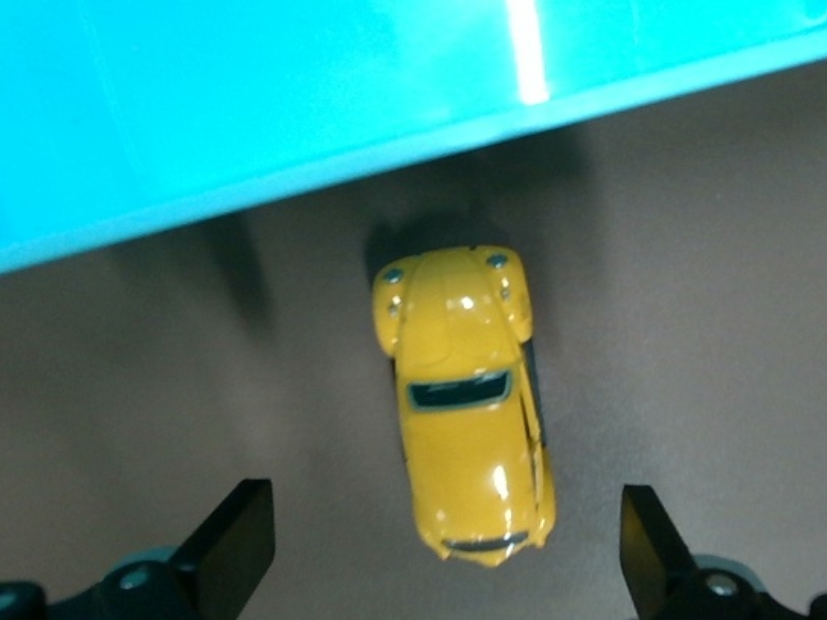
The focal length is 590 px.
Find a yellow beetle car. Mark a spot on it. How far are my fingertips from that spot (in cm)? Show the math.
Where the fingertips would meet: pixel (448, 517), depth ≈ 16.4 cm
Yellow beetle car: pixel (452, 309), depth ≈ 17.2 cm
Ahead = object depth − fingertip depth = 17.2 − 16.4 = 0.8 cm
Right of the fingertips ≈ 0.1 cm
Down from the fingertips ≈ -5.8 cm
Distance = √(ahead² + right² + down²) = √(0.8² + 0.1² + (-5.8)²) = 5.9 cm
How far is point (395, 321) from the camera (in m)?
0.177
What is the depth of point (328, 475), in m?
0.210
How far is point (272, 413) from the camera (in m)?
0.205
